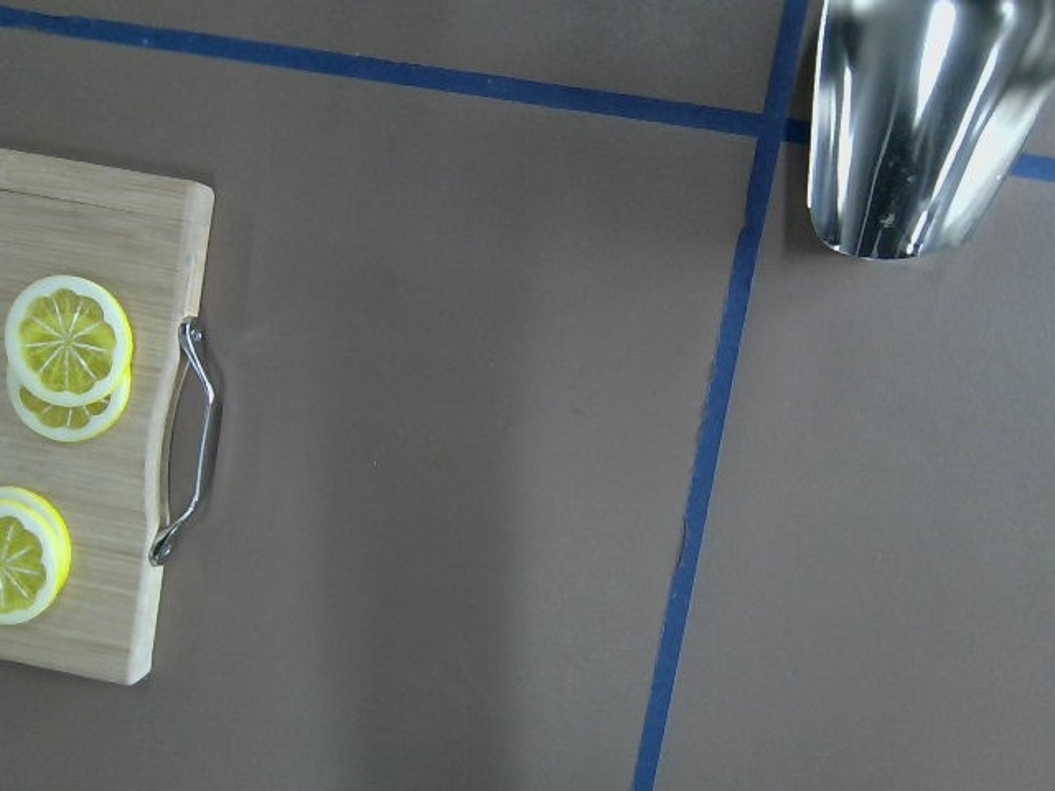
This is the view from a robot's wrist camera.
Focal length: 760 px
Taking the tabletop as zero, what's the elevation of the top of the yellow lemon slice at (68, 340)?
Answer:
2.3 centimeters
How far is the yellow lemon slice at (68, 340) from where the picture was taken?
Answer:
34.3 centimeters
